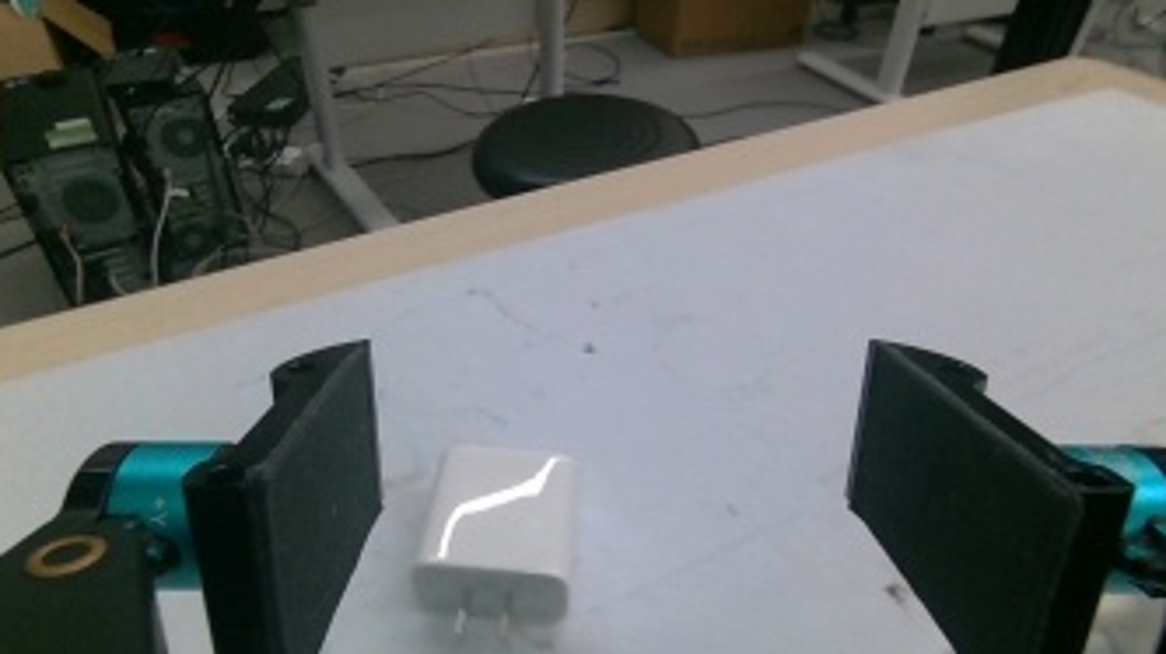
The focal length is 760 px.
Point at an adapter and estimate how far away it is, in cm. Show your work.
Position in the image: (498, 533)
Endpoints: (491, 615), (499, 447)
Size in pixels = sqrt((499 - 491)^2 + (615 - 447)^2) = 168 px
Real size: about 5.5 cm
Distance = focal length * real size / size in pixels = 760 * 5.5 / 168 = 24.9 cm
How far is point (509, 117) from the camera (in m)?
1.084
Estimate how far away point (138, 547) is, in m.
0.068
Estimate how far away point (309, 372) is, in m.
0.098
